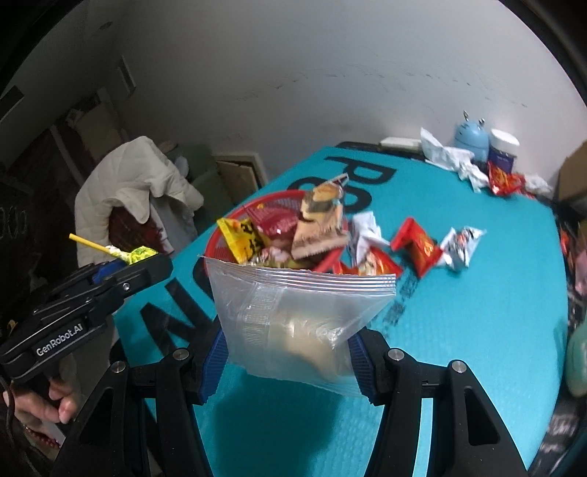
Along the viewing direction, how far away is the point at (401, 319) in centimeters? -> About 20.9 centimetres
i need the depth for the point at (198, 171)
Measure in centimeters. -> About 110.5 centimetres
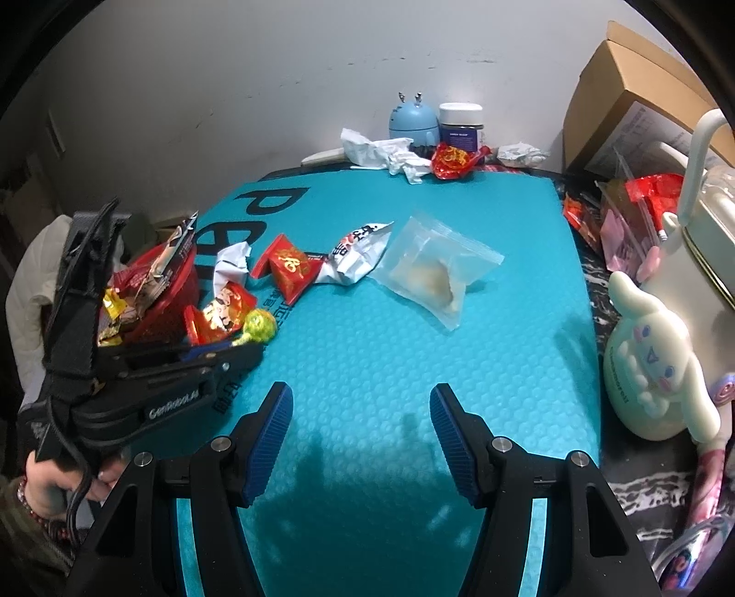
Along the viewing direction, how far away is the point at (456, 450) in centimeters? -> About 8.2 centimetres
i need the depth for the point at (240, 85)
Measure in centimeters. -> About 42.5 centimetres
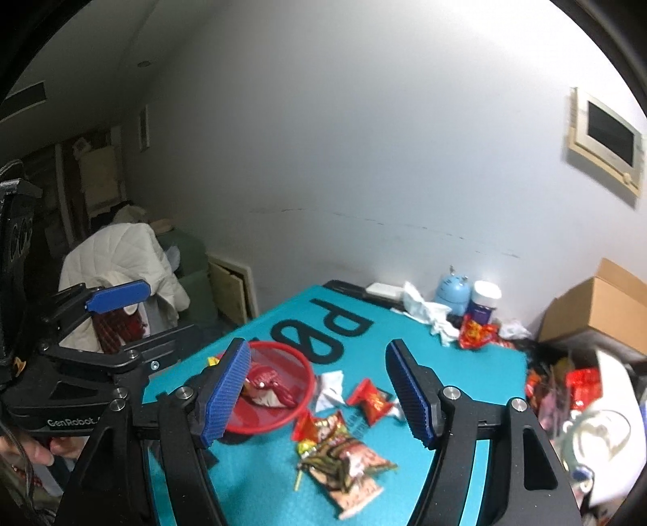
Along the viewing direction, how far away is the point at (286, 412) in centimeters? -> About 34.1 centimetres
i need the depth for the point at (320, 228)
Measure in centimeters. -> About 74.2 centimetres
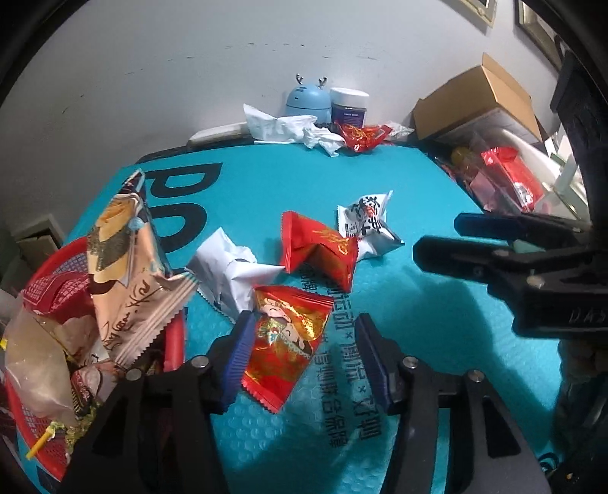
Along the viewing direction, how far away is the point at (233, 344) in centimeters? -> About 8.6 centimetres
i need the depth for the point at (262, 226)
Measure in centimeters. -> About 22.5 centimetres
